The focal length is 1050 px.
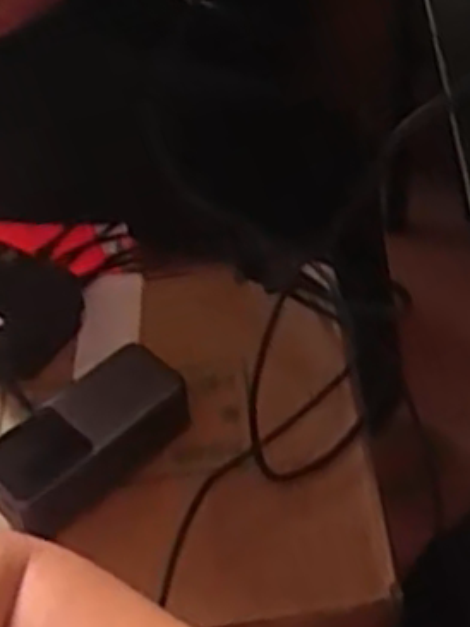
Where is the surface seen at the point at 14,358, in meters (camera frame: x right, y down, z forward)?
(-0.150, 0.032, 0.745)

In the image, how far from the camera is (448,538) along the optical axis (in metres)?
0.860

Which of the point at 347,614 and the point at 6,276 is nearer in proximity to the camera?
the point at 347,614

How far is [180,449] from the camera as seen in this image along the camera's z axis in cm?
70.3

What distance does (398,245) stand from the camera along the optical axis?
1.453 meters

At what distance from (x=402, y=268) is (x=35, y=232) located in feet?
2.366

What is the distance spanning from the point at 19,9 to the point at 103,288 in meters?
0.215

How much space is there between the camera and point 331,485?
0.663 meters

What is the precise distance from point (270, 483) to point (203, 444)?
0.196 ft

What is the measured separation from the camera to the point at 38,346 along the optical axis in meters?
0.750

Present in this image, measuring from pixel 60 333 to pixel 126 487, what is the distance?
5.15 inches

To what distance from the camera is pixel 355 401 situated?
0.690 meters

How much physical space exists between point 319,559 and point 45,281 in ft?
0.889

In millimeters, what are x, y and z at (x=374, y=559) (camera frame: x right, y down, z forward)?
(86, 151, 633)

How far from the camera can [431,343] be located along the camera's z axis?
1.486 meters

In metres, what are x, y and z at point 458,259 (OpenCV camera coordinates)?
(0.315, -0.076, 1.444)

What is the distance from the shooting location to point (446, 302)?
4.800 feet

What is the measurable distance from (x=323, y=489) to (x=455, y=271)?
0.839 m

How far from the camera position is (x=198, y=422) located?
71.2 centimetres
